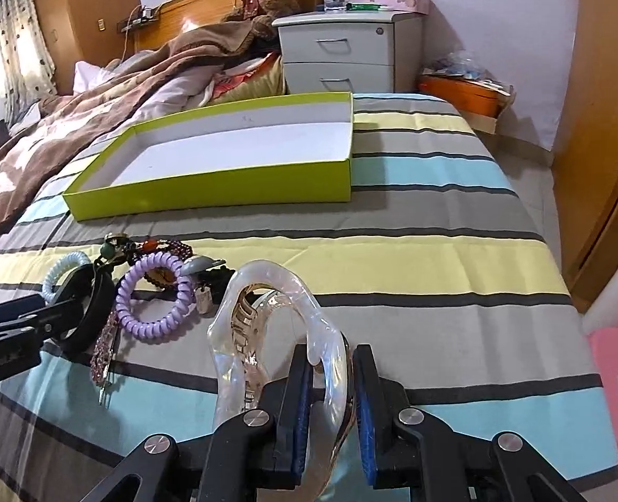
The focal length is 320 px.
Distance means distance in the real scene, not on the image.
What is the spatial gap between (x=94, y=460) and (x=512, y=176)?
140.0 centimetres

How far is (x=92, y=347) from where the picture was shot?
0.164 m

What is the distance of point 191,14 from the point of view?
1.427 meters

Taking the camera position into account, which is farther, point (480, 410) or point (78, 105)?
point (78, 105)

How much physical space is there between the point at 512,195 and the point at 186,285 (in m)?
0.238

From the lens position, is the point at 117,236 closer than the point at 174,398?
No

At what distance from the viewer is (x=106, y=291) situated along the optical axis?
180 mm

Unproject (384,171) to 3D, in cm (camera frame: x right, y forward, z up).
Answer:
(6.0, 25.1, 6.5)

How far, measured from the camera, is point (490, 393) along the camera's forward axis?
119 millimetres

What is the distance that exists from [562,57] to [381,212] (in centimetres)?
133.7

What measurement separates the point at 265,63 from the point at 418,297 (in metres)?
1.114

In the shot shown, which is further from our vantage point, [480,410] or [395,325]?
[395,325]

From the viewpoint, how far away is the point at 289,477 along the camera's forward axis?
0.188 ft

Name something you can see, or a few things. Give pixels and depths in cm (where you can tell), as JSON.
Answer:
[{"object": "empty lime-green box", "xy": [206, 190], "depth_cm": 23.0}, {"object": "white nightstand", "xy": [348, 53], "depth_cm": 87.1}, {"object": "purple coil tie", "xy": [153, 303]}]

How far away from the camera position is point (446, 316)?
15.1 cm

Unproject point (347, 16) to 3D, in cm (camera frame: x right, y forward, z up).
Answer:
(10.2, 79.3, 72.1)

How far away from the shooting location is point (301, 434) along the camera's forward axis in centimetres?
7.0

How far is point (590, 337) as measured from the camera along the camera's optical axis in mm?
448
